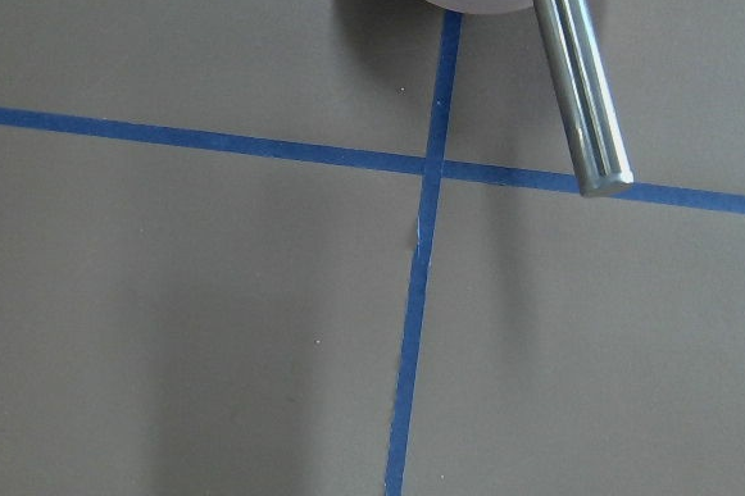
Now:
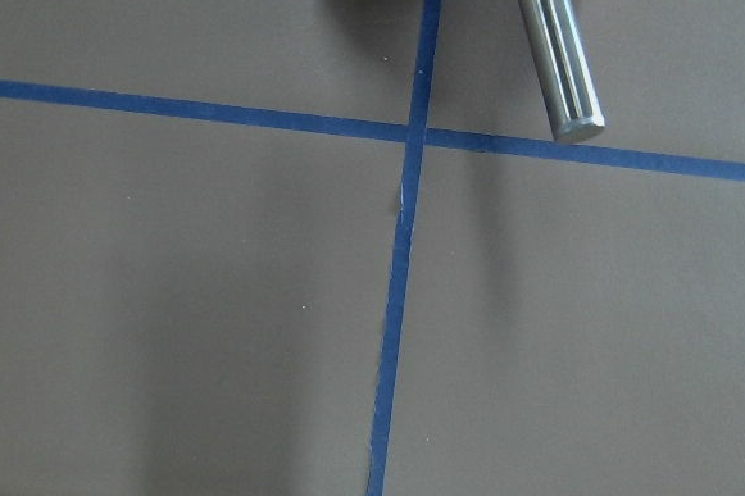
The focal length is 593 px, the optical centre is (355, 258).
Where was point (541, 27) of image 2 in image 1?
[568, 78]
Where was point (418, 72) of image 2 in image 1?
[436, 103]
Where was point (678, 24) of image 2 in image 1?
[704, 55]
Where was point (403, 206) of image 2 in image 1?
[419, 240]
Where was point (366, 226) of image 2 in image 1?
[381, 260]
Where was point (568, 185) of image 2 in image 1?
[588, 219]
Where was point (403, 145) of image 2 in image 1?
[420, 178]
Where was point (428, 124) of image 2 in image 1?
[446, 157]
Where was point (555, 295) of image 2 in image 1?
[574, 331]
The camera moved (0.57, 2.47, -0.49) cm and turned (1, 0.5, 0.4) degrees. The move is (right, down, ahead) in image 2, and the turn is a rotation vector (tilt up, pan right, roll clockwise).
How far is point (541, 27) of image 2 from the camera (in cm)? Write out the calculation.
In image 1: (568, 78)
Lens distortion: small
Without the rotation = (568, 78) rotated by (-1, -0.5, -0.4) degrees = (560, 88)
Shift in y = 88 − 27 = 61 px
Pixels from centre = 88 − 258 = -170 px
Depth = (focal length × move down − pixels from centre × move ahead) / shift = (593 × 2.47 − (-170) × (-0.49)) / 61 = (1464.71 − 83.3) / 61 = 1381.41 / 61 = 22.6 cm
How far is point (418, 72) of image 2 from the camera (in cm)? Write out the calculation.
In image 1: (436, 103)
Lens distortion: small
Without the rotation = (436, 103) rotated by (-1, -0.5, -0.4) degrees = (429, 114)
Shift in y = 114 − 72 = 42 px
Pixels from centre = 114 − 258 = -144 px
Depth = (focal length × move down − pixels from centre × move ahead) / shift = (593 × 2.47 − (-144) × (-0.49)) / 42 = (1464.71 − 70.56) / 42 = 1394.15 / 42 = 33.2 cm
